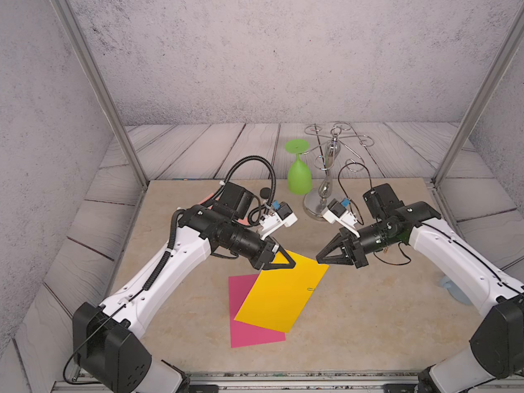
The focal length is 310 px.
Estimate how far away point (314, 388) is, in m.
0.78
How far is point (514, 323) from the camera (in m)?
0.42
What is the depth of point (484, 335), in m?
0.46
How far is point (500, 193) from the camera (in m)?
0.93
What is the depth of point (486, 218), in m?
1.00
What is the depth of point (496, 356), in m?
0.45
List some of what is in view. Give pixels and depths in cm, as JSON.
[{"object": "silver metal hanger stand", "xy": [340, 135], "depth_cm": 92.5}, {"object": "green plastic wine glass", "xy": [299, 182], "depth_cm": 101.6}]
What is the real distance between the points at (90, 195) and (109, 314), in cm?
60.3
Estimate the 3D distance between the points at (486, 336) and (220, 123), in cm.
92.8
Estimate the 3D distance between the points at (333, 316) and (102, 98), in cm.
96.3
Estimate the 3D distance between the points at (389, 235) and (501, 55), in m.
0.69
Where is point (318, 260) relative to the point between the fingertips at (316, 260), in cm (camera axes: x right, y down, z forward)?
0.4, -0.2, -0.6
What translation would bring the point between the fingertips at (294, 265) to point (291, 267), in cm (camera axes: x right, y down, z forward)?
-0.7, 0.3, -0.6
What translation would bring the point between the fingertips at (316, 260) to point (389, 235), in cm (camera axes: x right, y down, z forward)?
13.3, -6.5, -8.7
